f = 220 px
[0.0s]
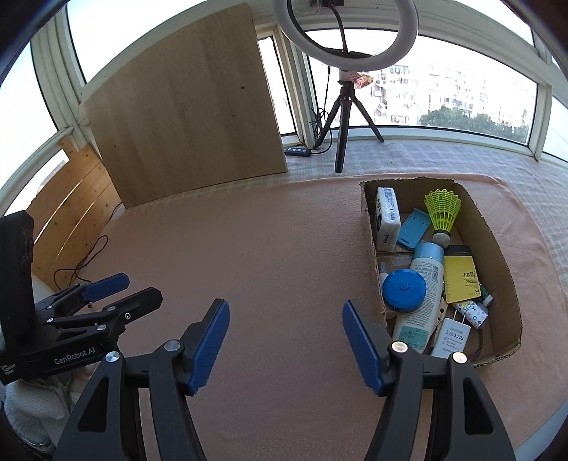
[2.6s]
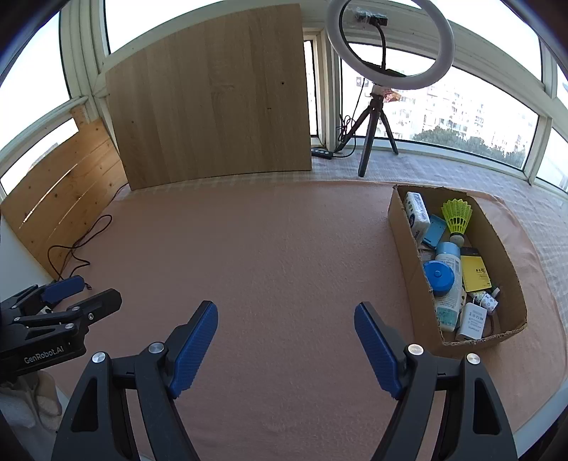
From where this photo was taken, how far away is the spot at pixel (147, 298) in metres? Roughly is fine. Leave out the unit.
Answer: 0.29
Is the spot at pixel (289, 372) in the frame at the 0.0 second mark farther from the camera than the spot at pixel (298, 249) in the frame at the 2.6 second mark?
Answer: No
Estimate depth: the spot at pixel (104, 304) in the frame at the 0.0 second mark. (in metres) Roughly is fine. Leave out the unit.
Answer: 0.34
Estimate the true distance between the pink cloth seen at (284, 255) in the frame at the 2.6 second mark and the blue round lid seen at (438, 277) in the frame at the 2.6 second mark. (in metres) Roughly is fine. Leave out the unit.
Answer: 0.22
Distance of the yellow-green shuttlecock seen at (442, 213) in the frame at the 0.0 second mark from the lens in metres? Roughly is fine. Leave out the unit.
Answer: 0.25
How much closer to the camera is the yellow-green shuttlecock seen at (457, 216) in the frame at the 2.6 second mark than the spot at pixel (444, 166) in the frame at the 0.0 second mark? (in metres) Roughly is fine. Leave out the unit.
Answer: 0.11
